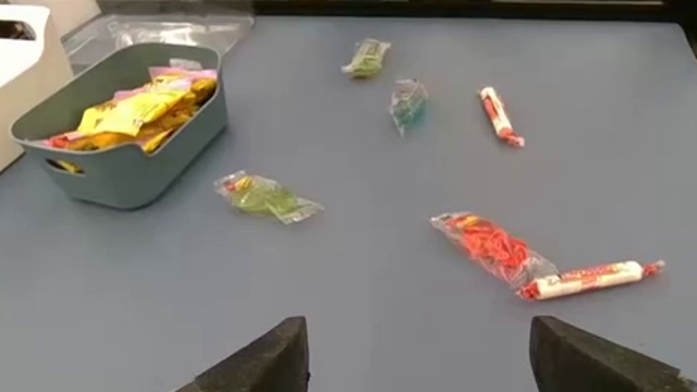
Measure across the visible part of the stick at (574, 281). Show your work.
True size: about 8.7 cm
Edges: (522, 292), (663, 264)
Apparent size = sqrt((663 - 522)^2 + (292 - 264)^2) = 144 px
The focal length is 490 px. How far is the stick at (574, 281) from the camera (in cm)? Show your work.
Distance from the camera = focal length * true size / apparent size = 490 * 8.7 / 144 = 29.6 cm
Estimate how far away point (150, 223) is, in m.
0.347
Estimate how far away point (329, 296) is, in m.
0.291
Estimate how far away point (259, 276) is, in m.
0.305
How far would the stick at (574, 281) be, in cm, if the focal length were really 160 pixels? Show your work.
Distance from the camera = focal length * true size / apparent size = 160 * 8.7 / 144 = 9.7 cm
